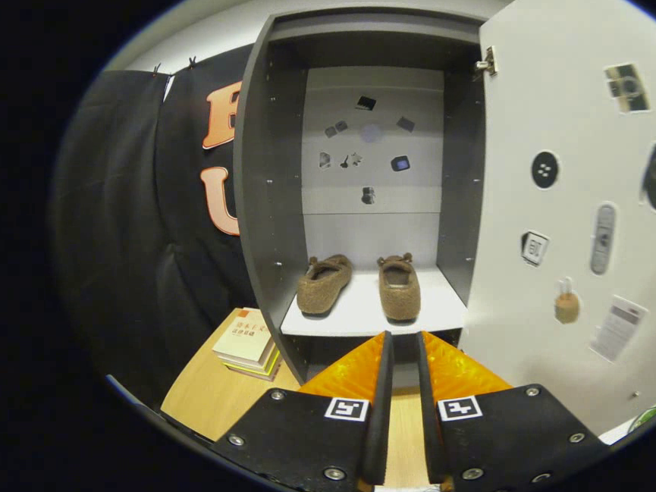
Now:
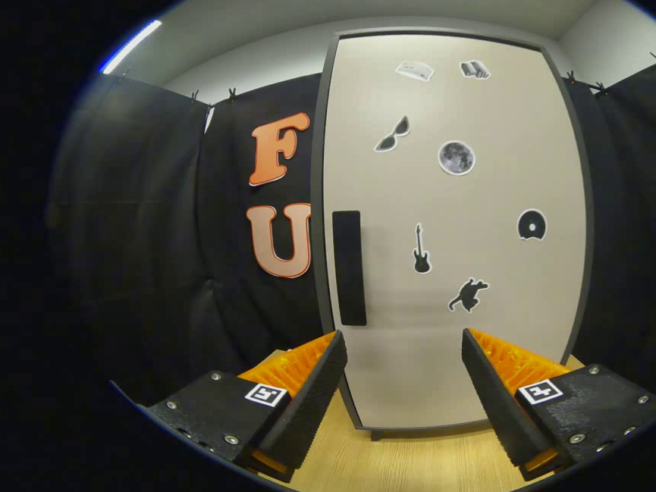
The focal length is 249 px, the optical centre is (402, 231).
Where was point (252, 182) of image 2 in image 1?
[205, 145]
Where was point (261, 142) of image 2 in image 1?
[215, 106]
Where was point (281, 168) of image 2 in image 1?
[232, 130]
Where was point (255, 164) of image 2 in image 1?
[208, 127]
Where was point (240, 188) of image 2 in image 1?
[195, 151]
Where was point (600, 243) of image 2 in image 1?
hidden
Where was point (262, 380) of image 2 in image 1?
on the gripper
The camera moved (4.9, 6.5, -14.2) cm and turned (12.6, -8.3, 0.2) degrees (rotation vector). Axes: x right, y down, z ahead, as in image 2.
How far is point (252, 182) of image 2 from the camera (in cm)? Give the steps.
Same point in image 1: (205, 145)
Lens distortion: too large to triangulate
Depth ~ 92.1 cm
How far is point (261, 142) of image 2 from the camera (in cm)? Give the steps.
Same point in image 1: (215, 106)
Lens distortion: too large to triangulate
Depth ~ 91.6 cm
